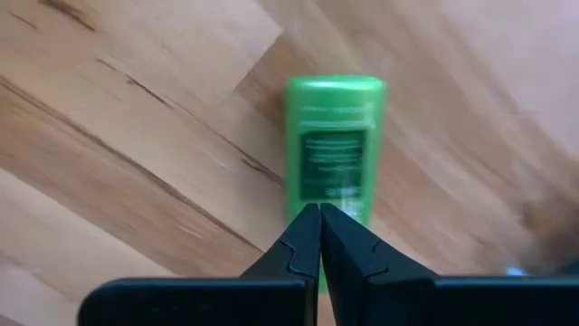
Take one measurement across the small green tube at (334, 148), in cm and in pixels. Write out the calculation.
Actual span ≈ 3.9 cm
Edge pixels: (286, 144), (377, 152)
Apparent span = √((377 − 286)² + (152 − 144)²) = 91 px
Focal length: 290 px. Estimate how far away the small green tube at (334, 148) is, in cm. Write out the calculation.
Depth = focal length × actual span / apparent span = 290 × 3.9 / 91 = 12.4 cm
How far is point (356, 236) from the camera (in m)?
0.076
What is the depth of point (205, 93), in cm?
12.6
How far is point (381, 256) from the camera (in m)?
0.066
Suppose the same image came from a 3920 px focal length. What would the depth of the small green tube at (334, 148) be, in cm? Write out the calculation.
Depth = focal length × actual span / apparent span = 3920 × 3.9 / 91 = 168.0 cm
